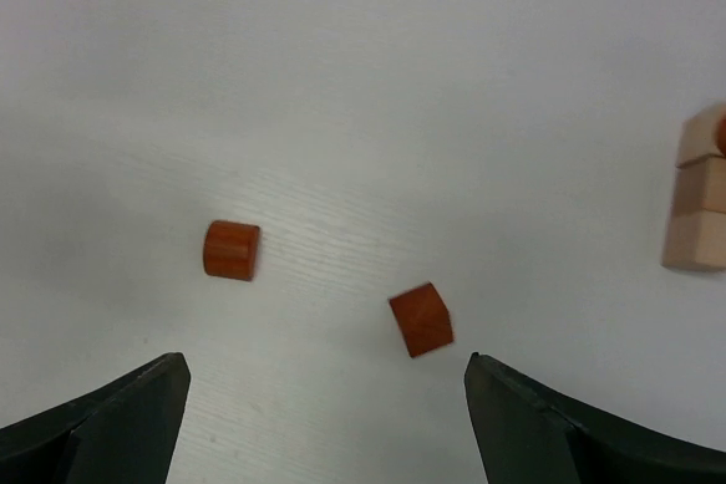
Which side of the orange-brown block at pixel 420,310, left or right in the camera view, faces away from the tan wooden block at pixel 702,130?
left
To bring the orange-brown block at pixel 420,310 into the middle of the view after focusing on the tan wooden block at pixel 702,130, should I tell the operator to pan right or left?
left
